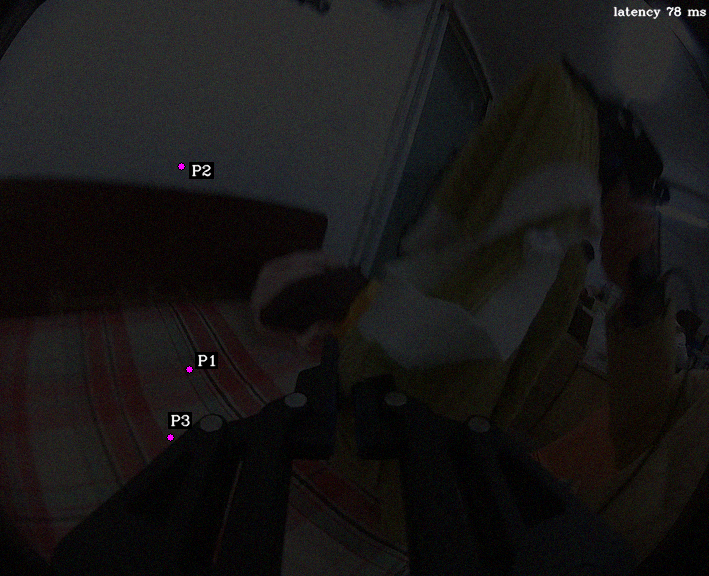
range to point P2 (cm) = 45.8
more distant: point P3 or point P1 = point P1
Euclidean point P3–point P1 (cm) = 14.7
